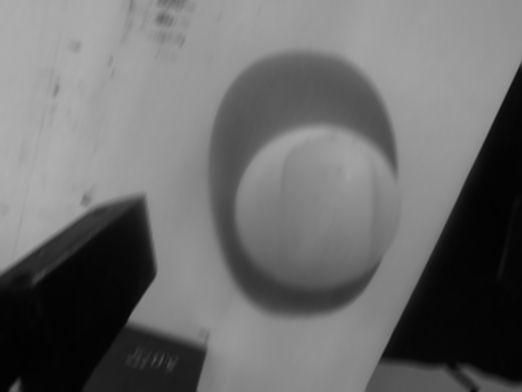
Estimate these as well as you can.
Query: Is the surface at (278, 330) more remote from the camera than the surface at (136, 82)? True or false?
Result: true
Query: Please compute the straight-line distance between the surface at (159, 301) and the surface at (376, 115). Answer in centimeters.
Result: approx. 21.1 centimeters
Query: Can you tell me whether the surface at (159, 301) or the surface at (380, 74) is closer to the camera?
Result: the surface at (380, 74)
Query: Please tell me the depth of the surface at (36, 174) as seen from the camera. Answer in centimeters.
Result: approx. 25.8 centimeters
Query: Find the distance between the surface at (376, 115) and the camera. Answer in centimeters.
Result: approx. 24.1 centimeters
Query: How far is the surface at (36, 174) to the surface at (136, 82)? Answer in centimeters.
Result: approx. 9.6 centimeters
